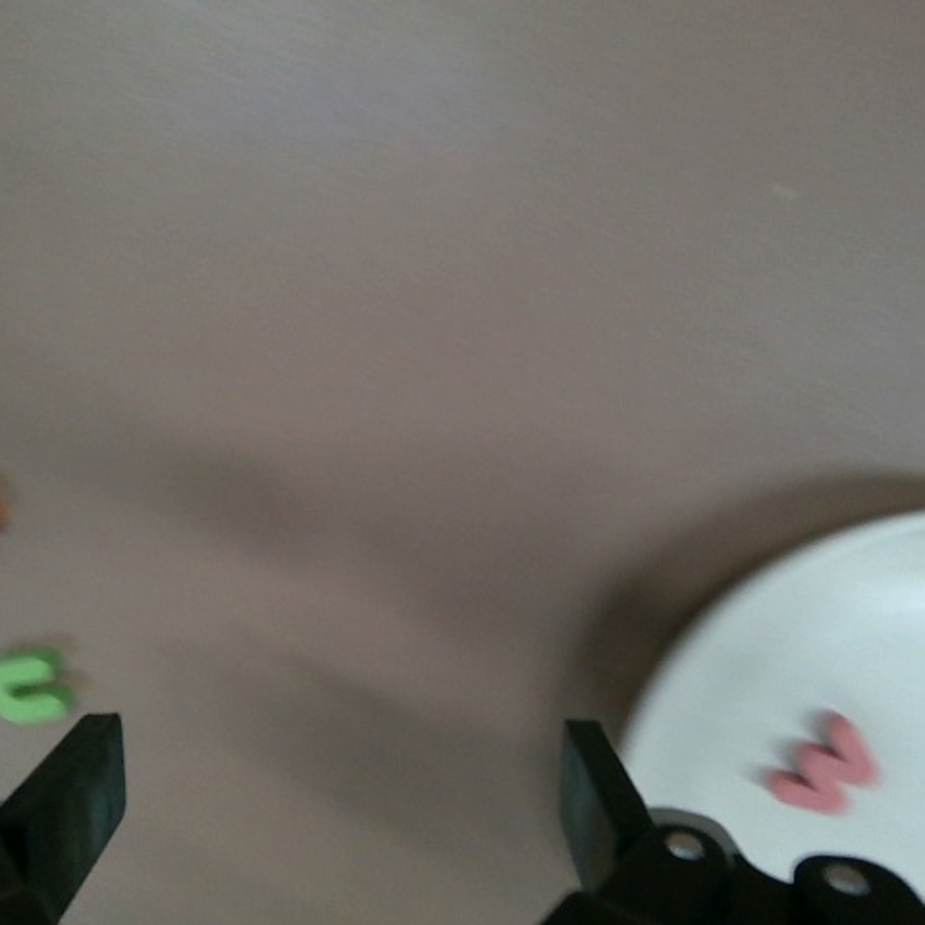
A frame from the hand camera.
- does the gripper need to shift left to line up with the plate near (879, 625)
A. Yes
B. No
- B
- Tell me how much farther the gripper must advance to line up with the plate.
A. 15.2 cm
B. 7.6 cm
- B
